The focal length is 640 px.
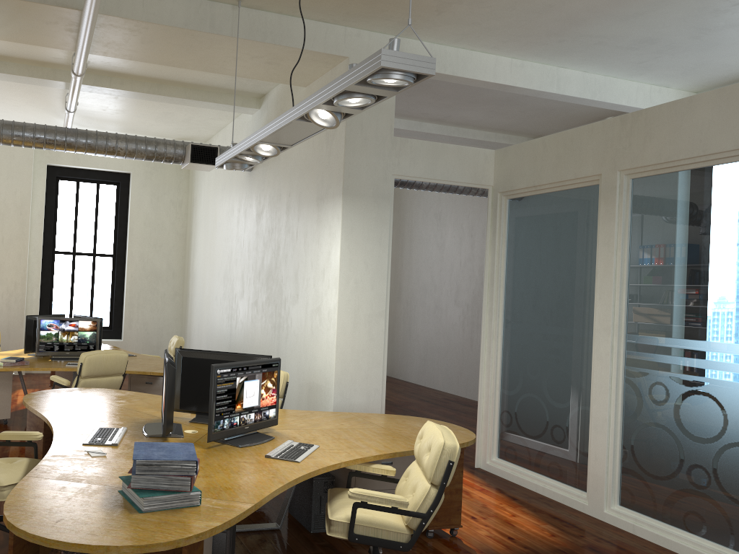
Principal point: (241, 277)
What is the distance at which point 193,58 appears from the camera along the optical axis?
6585 mm

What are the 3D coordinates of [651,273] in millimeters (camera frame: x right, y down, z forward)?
(3290, -32, 5139)

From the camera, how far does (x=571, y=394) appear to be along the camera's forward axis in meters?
5.84

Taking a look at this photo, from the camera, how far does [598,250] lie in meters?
5.54

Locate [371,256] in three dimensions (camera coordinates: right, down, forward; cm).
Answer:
(130, -21, 643)

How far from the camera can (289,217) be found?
7.63 meters

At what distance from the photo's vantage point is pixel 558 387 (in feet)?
19.6

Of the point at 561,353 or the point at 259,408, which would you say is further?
the point at 561,353

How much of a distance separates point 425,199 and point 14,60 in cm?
851

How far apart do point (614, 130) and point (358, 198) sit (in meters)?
2.26

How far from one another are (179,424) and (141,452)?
1661 millimetres

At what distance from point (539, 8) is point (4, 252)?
9.35m

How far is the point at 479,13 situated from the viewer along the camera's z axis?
5902 millimetres

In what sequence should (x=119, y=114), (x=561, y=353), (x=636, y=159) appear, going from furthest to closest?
1. (x=119, y=114)
2. (x=561, y=353)
3. (x=636, y=159)

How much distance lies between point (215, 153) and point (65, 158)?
4739 millimetres

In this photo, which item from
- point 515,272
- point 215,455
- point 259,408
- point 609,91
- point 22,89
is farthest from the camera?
point 22,89

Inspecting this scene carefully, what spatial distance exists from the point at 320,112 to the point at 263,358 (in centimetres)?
194

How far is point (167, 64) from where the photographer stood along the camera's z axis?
682cm

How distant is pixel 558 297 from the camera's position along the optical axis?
604 centimetres

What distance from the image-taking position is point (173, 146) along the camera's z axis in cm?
866

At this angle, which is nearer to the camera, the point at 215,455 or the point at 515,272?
the point at 215,455

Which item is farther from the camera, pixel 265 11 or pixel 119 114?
pixel 119 114

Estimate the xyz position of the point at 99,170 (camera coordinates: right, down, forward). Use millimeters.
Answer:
(-2796, -2090, 12563)
